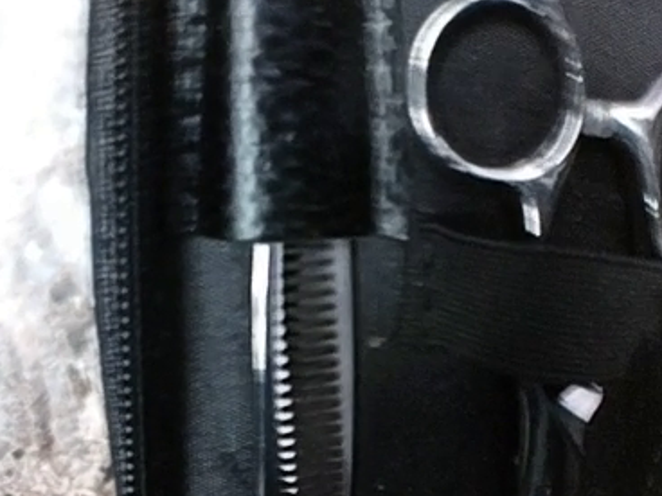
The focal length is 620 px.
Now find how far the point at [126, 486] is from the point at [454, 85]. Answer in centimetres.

The estimated distance from the point at [126, 486] to the point at [454, 85] is 6.8 centimeters.

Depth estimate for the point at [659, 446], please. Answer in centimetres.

In camera coordinates, the point at [659, 446] has a depth of 9.0 centimeters.

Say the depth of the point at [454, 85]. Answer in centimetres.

The range from the camera to the point at [454, 85] is 7.4 centimeters.

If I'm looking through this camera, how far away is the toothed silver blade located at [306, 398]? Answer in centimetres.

Seen from the camera, the toothed silver blade located at [306, 398] lies at a depth of 7.7 centimeters.

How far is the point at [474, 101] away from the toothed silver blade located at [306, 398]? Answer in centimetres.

In the real scene, the point at [474, 101] and the toothed silver blade located at [306, 398] are separated by 4.3 centimeters, point to point.

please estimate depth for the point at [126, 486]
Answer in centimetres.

The photo places the point at [126, 486] at a depth of 7.6 centimeters.

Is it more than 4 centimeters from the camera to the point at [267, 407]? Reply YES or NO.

YES

